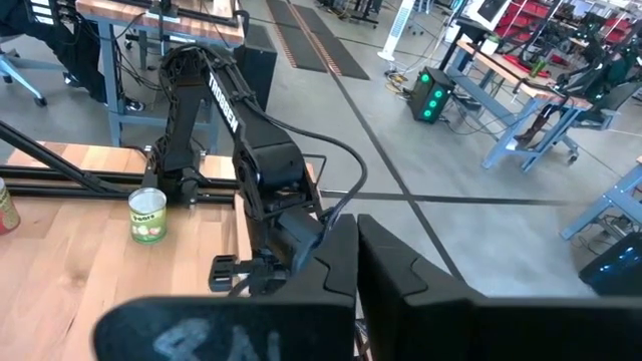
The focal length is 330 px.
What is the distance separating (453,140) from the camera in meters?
3.699

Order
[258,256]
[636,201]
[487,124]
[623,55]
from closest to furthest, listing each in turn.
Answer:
[258,256], [636,201], [623,55], [487,124]

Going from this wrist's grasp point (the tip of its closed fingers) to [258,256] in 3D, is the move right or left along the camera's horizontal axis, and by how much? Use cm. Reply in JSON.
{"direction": "left", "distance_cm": 9.1}

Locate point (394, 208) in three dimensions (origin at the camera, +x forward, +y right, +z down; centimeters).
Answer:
(243.9, 55.9, 22.5)

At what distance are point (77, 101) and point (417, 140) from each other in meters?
3.016

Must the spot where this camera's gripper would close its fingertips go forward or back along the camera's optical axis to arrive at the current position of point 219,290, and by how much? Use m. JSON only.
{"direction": "forward", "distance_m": 0.336}

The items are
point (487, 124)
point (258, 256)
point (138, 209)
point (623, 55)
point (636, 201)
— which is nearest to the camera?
point (258, 256)

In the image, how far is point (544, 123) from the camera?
345.6 centimetres

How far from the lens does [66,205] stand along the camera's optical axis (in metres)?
0.697

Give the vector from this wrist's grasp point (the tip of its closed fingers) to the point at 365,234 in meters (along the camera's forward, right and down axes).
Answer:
(-0.019, 0.002, -0.003)

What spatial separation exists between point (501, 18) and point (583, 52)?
1.161 m

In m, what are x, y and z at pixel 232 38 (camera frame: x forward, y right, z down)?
(1.859, -0.508, -0.804)

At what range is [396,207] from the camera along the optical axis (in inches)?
96.36

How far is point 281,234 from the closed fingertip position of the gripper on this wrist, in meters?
0.260

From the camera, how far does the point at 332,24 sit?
19.983 ft

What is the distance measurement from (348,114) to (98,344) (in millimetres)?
3529

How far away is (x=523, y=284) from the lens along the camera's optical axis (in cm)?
215.9

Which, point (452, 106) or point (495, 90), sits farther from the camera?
point (452, 106)

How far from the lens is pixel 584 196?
3487 millimetres

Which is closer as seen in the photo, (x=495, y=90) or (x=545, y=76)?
(x=545, y=76)

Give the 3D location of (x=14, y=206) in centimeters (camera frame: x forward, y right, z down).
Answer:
(62.1, -59.3, 5.4)

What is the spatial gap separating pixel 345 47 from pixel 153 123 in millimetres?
3919

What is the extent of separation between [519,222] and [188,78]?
9.821 ft

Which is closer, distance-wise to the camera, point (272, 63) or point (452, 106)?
point (272, 63)

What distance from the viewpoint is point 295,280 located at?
6.4 cm

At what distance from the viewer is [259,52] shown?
2550 millimetres

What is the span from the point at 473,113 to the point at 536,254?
2.120 meters
